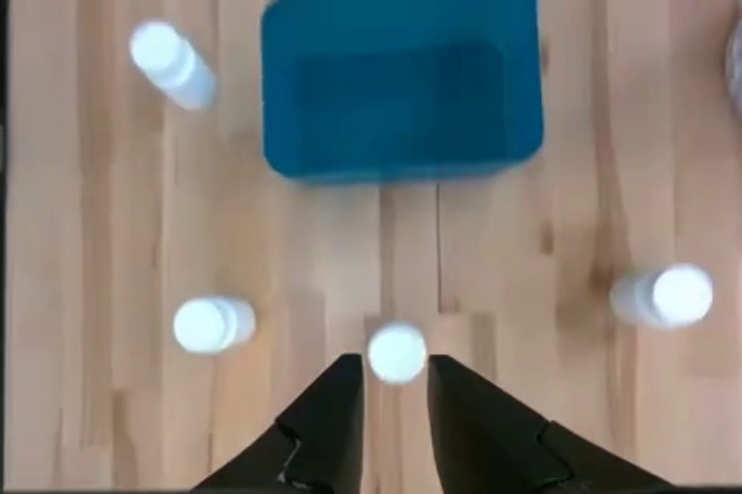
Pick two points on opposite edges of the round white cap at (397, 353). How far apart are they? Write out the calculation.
Real span ≈ 3.8 cm
Opposite edges: (397, 324), (397, 383)
Span in the image = 383 − 324 = 59 px
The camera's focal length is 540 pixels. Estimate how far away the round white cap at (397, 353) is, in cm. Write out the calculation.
Distance = focal length × real span / span in the image = 540 × 3.8 / 59 = 34.8 cm
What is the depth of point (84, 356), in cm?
44.5
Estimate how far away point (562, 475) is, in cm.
6.1
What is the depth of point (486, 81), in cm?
41.6
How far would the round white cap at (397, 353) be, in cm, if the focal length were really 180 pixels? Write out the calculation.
Distance = focal length × real span / span in the image = 180 × 3.8 / 59 = 11.6 cm
